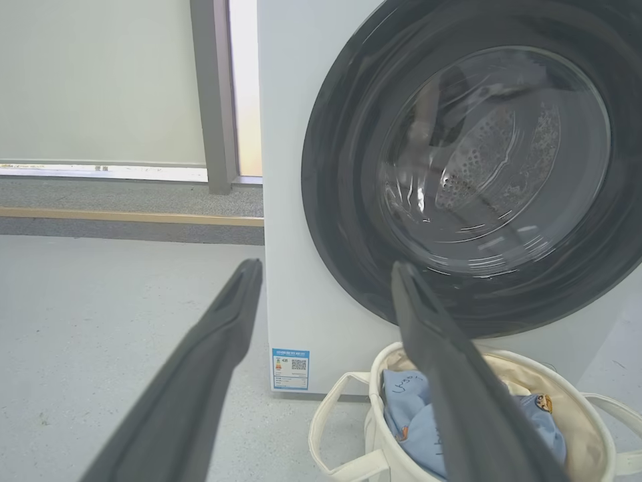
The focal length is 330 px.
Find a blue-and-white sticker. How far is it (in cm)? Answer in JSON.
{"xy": [291, 367], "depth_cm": 60.9}
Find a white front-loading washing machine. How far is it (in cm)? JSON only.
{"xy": [489, 128], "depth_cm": 43.9}
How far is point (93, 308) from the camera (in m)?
0.885
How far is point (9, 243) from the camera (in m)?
1.157
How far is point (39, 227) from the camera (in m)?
1.211
